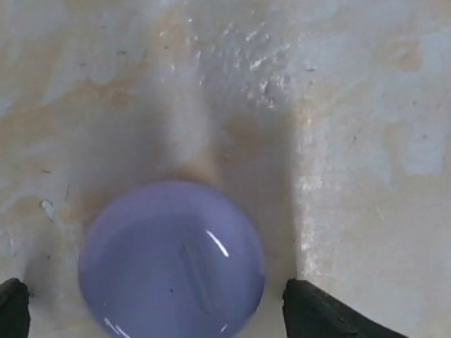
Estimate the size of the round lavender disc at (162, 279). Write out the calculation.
Real size ≈ 4.7 cm
Edge pixels: (108, 333), (236, 206)
Size in pixels = √((236 - 108)² + (333 - 206)²) = 180 px
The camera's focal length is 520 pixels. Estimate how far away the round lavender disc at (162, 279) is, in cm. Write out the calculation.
Distance from the camera = focal length · real size / size in pixels = 520 · 4.7 / 180 = 13.6 cm
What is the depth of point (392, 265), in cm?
15.1
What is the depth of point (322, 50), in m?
0.132
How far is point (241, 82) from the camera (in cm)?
13.4
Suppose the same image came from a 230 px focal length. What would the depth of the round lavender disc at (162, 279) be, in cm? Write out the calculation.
Distance from the camera = focal length · real size / size in pixels = 230 · 4.7 / 180 = 6.0 cm
